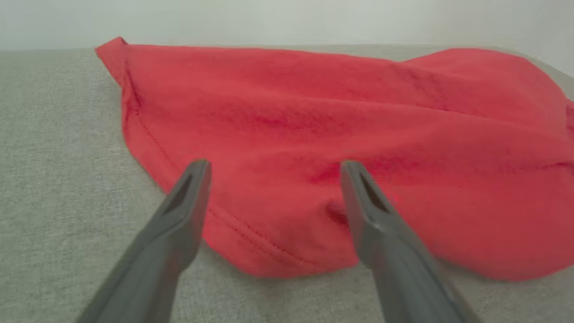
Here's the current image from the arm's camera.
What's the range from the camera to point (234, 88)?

22.6 cm.

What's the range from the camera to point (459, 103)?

23.7 cm.

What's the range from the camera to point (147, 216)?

16.4 cm.

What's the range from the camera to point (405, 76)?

23.7 cm.

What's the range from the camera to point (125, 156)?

19.3 cm.

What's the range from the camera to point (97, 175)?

17.7 cm.

